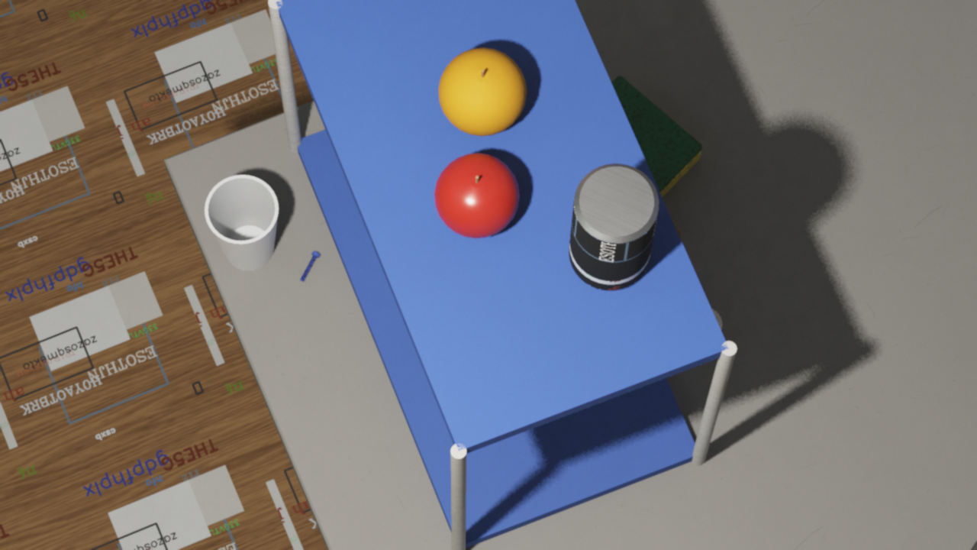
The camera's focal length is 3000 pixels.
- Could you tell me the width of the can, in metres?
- 0.06 m
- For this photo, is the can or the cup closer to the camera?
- the can
